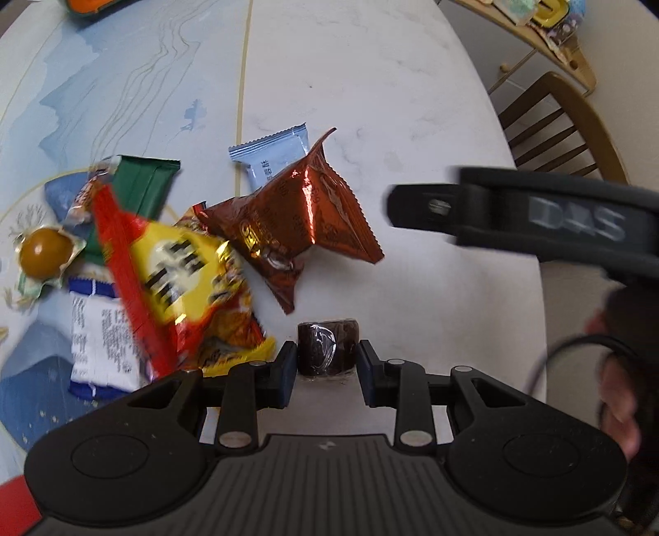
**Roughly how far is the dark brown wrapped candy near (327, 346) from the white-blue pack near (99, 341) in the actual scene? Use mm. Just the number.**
145

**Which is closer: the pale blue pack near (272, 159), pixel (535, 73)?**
pale blue pack near (272, 159)

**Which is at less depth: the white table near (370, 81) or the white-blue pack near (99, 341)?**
white-blue pack

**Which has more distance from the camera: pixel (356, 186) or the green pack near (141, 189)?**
pixel (356, 186)

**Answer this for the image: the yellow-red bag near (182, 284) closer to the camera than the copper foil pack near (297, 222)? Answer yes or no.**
Yes

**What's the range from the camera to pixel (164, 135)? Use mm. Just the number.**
207

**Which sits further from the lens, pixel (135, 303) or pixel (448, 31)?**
pixel (448, 31)

